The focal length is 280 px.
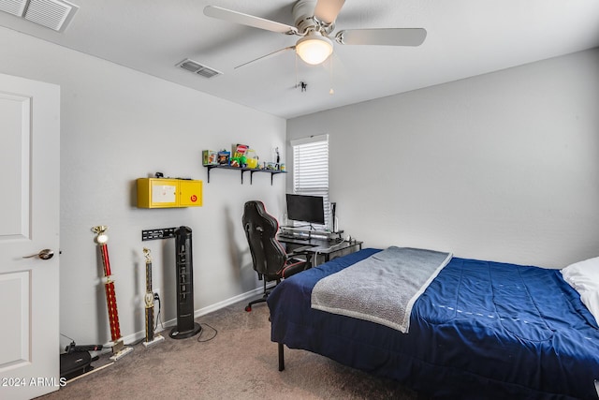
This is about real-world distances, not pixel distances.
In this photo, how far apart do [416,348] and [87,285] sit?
2.56 metres

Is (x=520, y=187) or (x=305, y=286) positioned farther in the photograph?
(x=520, y=187)

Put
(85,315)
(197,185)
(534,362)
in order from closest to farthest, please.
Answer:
(534,362) → (85,315) → (197,185)

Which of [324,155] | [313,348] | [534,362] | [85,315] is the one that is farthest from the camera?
[324,155]

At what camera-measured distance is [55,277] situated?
6.43 ft

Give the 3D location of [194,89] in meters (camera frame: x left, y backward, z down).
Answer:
(1.20, -3.13, -1.25)

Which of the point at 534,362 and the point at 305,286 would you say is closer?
the point at 534,362

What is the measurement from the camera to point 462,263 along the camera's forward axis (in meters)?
2.58

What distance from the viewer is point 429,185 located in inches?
121

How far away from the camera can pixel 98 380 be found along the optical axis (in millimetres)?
2018

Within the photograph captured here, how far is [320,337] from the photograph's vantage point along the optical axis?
185 cm

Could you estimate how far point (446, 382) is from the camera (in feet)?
4.69

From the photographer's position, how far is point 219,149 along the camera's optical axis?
3.39m

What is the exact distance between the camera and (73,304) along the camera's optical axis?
2.24 metres

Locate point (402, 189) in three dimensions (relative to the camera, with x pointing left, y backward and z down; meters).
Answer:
(-1.22, -3.26, -0.12)

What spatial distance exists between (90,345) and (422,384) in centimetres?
254

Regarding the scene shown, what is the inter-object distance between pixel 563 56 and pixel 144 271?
4308 mm

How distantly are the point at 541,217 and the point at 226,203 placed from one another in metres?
3.27

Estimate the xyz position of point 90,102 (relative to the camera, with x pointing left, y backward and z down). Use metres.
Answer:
(1.80, -2.37, -0.84)

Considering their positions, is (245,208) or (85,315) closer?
(85,315)

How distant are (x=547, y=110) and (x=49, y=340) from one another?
439 cm

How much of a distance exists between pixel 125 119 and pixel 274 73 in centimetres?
148

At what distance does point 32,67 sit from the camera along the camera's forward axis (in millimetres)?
2094
